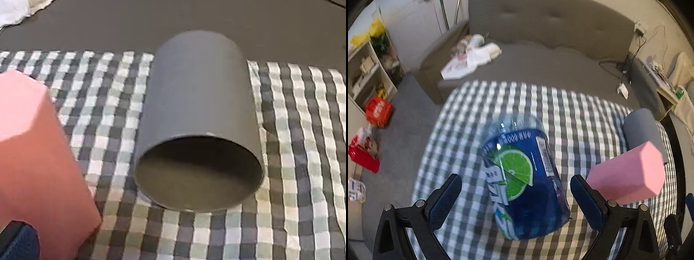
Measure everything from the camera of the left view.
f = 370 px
The segment joining the grey cup at x=199, y=118 and the checked tablecloth at x=317, y=226 has a length of 0.099 metres.
The physical width of the grey cup at x=199, y=118 comes out to 0.063 metres.
Physically, the grey cup at x=199, y=118 is about 0.114 metres in length.
